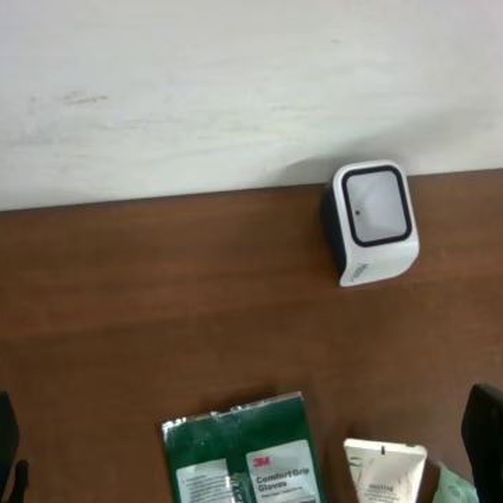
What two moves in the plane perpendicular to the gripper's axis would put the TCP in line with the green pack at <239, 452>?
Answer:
left 0.1 inches and down 11.5 inches
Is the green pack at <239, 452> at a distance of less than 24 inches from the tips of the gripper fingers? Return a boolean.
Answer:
true
